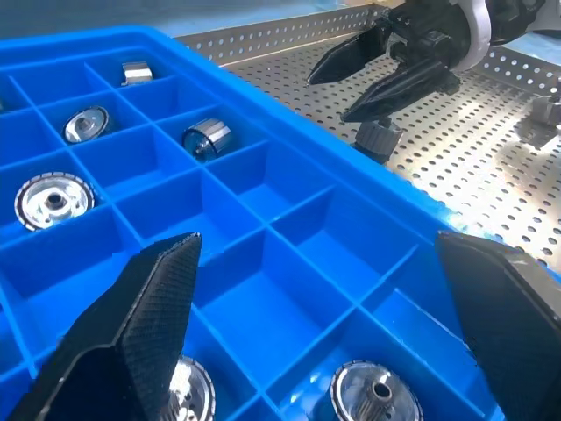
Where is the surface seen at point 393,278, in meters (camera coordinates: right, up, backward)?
(0.057, -0.034, -0.171)

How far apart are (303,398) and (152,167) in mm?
173

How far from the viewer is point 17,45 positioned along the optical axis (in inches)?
9.39

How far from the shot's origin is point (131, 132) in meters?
0.216

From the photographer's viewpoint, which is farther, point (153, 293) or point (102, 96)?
point (102, 96)

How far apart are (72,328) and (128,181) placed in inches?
7.24

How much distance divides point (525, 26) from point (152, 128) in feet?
0.876

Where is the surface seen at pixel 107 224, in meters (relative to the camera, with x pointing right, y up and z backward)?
(-0.088, -0.007, -0.175)

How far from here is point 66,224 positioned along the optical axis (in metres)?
0.160

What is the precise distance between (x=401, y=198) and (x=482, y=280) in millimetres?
102

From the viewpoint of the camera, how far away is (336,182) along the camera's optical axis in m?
0.203

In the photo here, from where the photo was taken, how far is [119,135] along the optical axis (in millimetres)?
212

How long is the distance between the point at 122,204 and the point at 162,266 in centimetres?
11.3

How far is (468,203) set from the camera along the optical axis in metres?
0.281

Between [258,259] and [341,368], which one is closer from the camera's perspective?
[341,368]

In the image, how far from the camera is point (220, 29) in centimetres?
39.1

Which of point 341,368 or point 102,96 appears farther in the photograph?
point 102,96

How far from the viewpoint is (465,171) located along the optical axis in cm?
31.6

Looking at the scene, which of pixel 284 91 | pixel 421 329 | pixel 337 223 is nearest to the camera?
pixel 421 329

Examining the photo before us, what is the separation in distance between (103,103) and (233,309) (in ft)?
0.578

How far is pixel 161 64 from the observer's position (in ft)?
0.937

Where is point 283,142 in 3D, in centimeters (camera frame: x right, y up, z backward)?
(0.3, 4.4, -22.2)

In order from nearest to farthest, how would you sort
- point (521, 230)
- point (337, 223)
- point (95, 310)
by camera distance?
point (95, 310) → point (337, 223) → point (521, 230)
